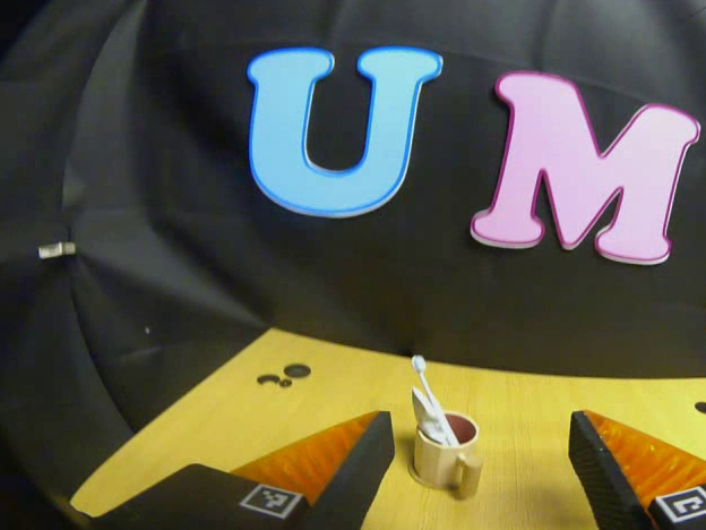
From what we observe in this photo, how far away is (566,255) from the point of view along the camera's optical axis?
51.2cm

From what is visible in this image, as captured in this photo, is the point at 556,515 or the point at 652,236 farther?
the point at 652,236

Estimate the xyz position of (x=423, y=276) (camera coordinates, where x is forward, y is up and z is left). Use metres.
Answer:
(0.614, -0.023, -0.121)

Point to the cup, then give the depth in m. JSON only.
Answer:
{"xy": [446, 460], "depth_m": 0.373}

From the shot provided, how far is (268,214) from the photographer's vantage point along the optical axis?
0.65 m

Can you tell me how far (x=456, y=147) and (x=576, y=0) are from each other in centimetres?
36.9

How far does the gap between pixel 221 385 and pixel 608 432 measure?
25.41 inches

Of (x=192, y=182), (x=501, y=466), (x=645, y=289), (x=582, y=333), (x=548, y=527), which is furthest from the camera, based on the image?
(x=192, y=182)

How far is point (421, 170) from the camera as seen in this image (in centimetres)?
53.7

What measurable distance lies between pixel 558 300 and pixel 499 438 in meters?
0.29

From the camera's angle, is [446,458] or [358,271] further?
[358,271]

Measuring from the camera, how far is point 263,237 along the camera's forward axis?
2.245 ft

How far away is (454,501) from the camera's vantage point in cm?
36.5

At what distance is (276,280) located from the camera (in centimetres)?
73.1

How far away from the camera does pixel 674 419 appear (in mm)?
421

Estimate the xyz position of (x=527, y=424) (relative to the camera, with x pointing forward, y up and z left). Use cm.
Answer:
(50.3, -30.9, -26.8)

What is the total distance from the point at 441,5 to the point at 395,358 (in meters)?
0.76

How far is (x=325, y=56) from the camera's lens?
52.3 centimetres
